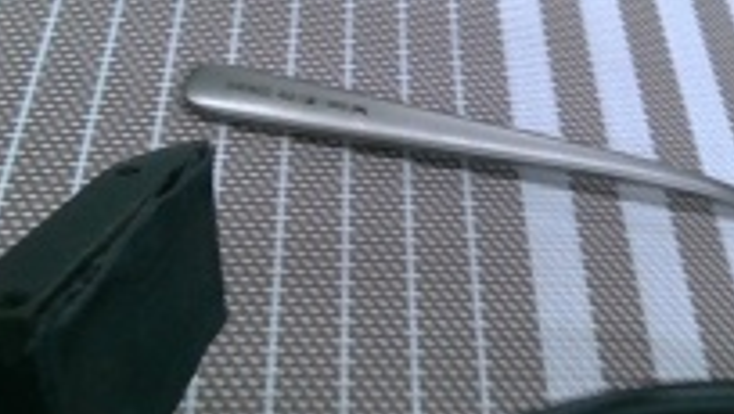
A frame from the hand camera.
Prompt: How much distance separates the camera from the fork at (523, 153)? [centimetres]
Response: Depth: 16.7 cm.

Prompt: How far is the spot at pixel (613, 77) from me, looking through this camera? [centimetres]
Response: Depth: 18.5 cm.

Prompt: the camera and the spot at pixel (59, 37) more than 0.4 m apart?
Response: no

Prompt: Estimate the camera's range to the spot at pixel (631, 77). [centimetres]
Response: It's about 18.6 cm away.

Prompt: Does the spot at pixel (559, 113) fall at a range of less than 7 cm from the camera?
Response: no

